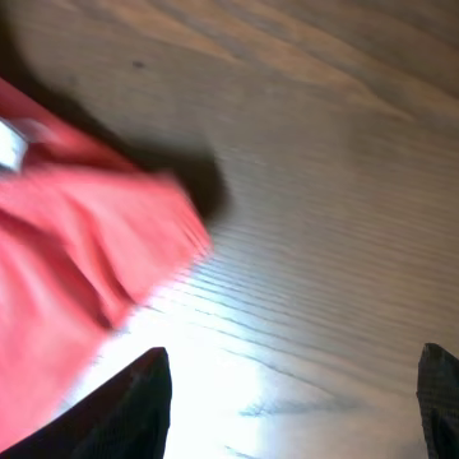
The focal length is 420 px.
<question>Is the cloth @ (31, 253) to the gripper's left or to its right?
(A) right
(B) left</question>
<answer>B</answer>
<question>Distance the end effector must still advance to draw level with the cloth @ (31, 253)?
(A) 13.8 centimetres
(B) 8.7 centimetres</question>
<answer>A</answer>
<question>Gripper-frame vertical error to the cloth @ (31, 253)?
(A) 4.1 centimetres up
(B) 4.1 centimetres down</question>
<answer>B</answer>
